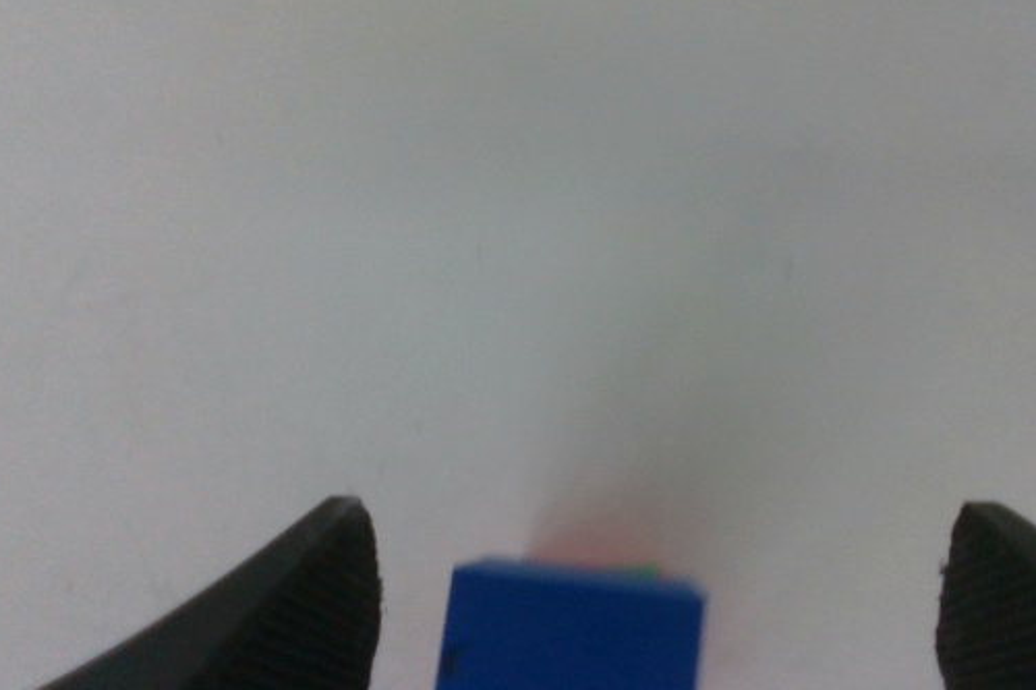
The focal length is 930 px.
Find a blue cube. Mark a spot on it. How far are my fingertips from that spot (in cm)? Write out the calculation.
Where the fingertips would meet: at (651, 574), depth ≈ 11.9 cm
Blue cube: at (572, 622), depth ≈ 20.7 cm
Forward = object depth - fingertip depth = 20.7 - 11.9 = 8.8 cm
Right of the fingertips ≈ -1.2 cm
Down from the fingertips ≈ 3.4 cm
Straight-line distance = √(forward² + right² + down²) = √(8.8² + (-1.2)² + 3.4²) = 9.5 cm
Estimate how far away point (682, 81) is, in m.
0.363
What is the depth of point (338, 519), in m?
0.109
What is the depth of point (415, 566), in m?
0.317
